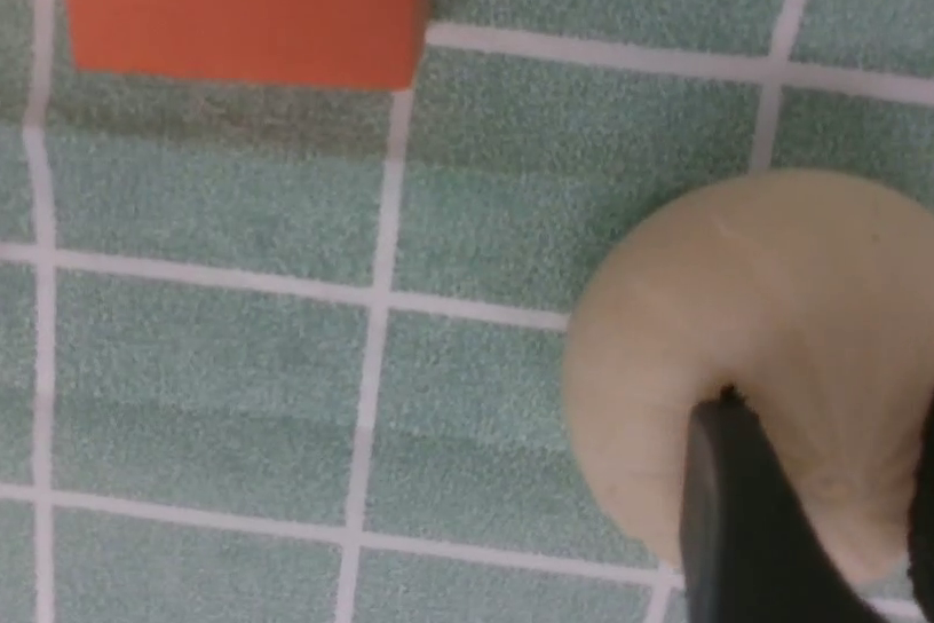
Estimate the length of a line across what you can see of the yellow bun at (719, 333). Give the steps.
True size ≈ 4.3 cm
Endpoints: (608, 257), (914, 466)
Size in pixels = √((914 - 608)² + (466 - 257)²) = 371 px
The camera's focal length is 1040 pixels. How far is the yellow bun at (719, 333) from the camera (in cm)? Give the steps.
Depth = focal length · true size / size in pixels = 1040 · 4.3 / 371 = 12.1 cm
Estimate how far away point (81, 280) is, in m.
0.154
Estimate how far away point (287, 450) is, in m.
0.160
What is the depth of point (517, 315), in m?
0.151
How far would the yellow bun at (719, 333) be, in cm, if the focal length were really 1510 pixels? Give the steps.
Depth = focal length · true size / size in pixels = 1510 · 4.3 / 371 = 17.5 cm
